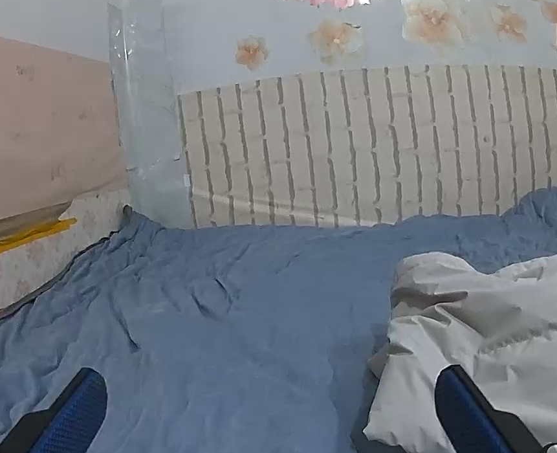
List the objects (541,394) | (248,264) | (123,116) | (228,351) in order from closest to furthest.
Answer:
(541,394), (228,351), (248,264), (123,116)

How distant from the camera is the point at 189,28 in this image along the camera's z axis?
5.696ft

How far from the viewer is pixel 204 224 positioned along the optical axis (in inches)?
74.35

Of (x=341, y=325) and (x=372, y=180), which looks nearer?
(x=341, y=325)

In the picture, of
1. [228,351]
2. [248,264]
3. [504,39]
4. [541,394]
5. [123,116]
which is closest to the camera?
[541,394]

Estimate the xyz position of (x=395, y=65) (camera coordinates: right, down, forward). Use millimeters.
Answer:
(508, -709, 1608)

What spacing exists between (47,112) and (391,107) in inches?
54.20

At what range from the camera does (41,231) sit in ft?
4.01

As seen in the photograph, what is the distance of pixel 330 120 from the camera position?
169.9cm

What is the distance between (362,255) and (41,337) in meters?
0.94

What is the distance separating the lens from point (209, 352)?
65.3cm

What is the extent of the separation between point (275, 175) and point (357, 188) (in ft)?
1.19

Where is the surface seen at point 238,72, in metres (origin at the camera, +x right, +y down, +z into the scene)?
(-0.176, -0.703, 1.734)

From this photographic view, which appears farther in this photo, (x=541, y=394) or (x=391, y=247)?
(x=391, y=247)

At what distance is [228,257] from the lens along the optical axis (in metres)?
1.36

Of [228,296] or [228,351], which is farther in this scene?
[228,296]

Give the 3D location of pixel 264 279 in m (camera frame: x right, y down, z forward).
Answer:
(-0.037, 0.142, 1.086)

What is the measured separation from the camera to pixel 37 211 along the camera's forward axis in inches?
47.20

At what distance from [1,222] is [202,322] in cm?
76.6

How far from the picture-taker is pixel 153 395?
1.689 feet

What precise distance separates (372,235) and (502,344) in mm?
1128

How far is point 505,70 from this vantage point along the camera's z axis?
1.52 metres

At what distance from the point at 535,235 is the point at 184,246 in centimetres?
133.3
